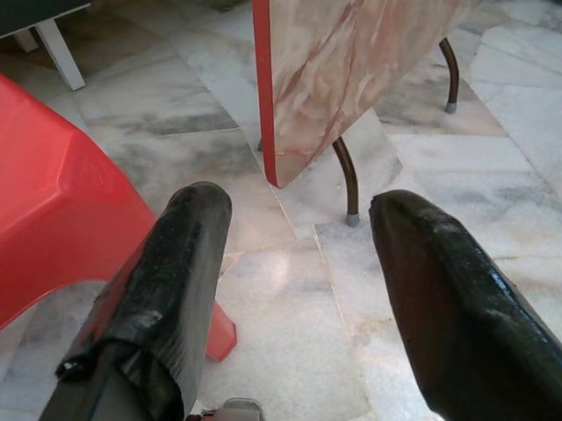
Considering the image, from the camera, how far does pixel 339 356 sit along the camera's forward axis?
22.34 inches

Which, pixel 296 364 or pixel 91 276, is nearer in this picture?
pixel 91 276

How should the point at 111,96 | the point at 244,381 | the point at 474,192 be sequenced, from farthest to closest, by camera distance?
the point at 111,96
the point at 474,192
the point at 244,381

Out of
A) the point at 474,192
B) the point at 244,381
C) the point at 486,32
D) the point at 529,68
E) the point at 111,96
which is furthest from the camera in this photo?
the point at 486,32

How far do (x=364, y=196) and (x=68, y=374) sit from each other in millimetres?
726

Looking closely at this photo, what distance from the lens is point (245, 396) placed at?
1.722 ft

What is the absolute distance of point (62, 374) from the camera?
6.5cm

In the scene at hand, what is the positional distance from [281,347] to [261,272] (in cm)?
13.6

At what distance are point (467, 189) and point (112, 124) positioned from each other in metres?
0.832

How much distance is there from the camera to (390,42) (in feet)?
1.586

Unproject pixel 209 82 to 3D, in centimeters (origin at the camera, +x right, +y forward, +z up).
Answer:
(-19.0, 94.6, 32.6)

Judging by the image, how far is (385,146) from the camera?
84.4 centimetres

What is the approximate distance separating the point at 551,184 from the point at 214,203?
3.120ft

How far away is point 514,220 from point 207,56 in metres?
0.878

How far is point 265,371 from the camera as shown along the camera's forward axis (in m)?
0.548

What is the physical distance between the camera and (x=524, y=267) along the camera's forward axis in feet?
2.217

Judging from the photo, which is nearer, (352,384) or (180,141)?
(352,384)

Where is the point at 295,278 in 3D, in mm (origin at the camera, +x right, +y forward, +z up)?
(26, 641, -132)

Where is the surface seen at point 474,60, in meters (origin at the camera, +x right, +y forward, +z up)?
(0.586, 1.070, 0.438)

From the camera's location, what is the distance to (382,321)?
0.602 m

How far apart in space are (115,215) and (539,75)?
124.0 centimetres

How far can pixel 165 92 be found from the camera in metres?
0.918

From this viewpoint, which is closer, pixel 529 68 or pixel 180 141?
pixel 180 141
